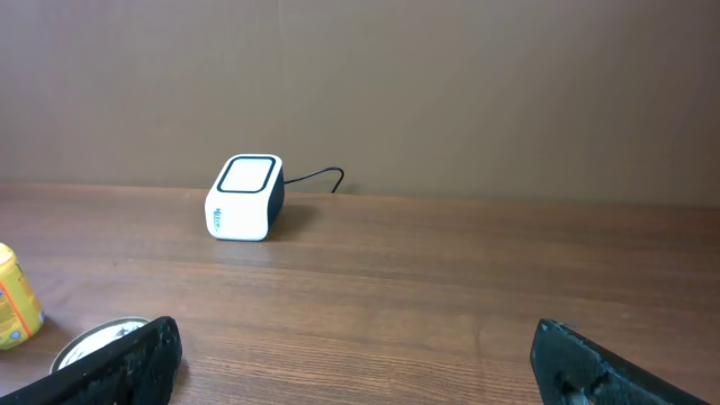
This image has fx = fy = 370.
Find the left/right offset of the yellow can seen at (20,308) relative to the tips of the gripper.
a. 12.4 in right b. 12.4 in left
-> b. 12.4 in left
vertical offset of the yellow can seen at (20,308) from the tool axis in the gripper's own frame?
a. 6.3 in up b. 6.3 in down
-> b. 6.3 in down
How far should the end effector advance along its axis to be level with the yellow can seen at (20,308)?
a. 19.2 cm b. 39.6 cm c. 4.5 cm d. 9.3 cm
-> a. 19.2 cm
